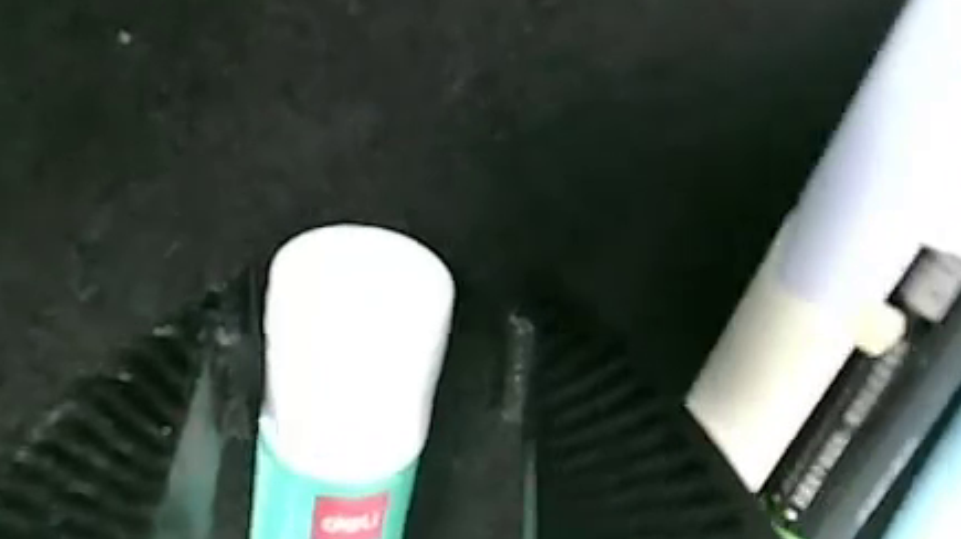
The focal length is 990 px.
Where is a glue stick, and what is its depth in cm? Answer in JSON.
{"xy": [358, 303], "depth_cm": 11.3}
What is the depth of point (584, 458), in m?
0.10
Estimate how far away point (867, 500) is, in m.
0.13
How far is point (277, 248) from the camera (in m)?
0.12
